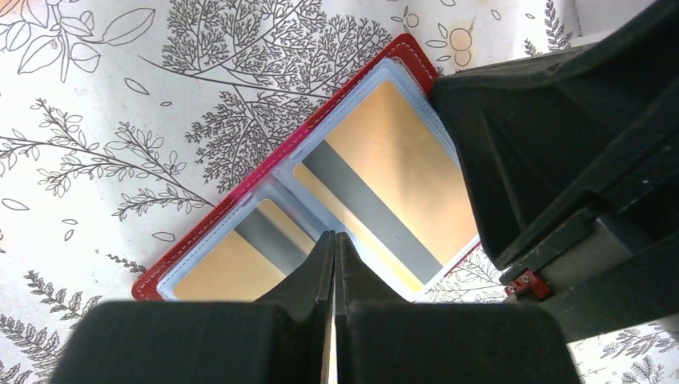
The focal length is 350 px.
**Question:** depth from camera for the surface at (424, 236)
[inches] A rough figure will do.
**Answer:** About 7 in.

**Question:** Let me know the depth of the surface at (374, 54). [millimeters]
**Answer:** About 145 mm.

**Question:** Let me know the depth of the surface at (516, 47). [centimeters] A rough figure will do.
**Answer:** About 16 cm.

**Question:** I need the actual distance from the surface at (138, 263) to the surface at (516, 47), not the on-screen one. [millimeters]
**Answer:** About 194 mm.

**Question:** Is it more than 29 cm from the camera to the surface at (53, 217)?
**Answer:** No.

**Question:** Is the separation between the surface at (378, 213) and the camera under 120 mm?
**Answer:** No.

